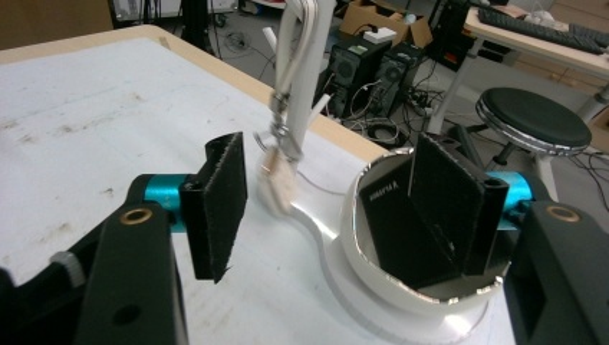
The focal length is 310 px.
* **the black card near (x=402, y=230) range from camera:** 25 cm
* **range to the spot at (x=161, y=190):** 8 cm
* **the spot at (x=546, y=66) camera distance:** 154 cm
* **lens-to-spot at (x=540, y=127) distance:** 87 cm
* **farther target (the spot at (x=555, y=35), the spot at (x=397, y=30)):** The spot at (x=397, y=30)
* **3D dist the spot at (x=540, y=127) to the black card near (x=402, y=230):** 87 cm
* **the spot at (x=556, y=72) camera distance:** 162 cm
